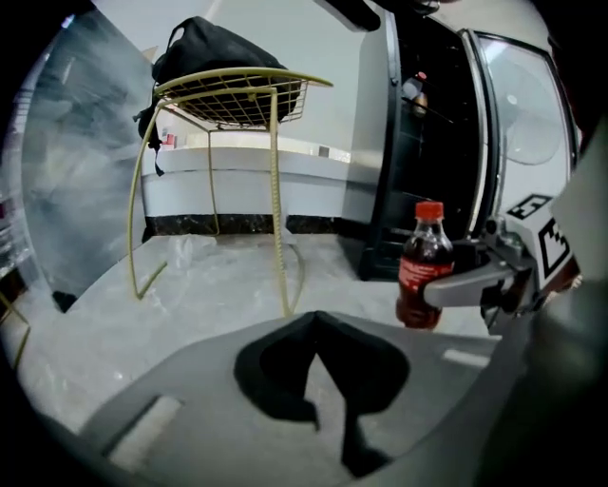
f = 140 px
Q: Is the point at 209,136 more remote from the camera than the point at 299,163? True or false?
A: False
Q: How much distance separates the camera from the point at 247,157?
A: 0.535 meters
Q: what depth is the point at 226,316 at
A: 0.241 meters
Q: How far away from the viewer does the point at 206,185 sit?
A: 0.528 meters
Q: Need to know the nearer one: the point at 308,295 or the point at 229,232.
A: The point at 308,295
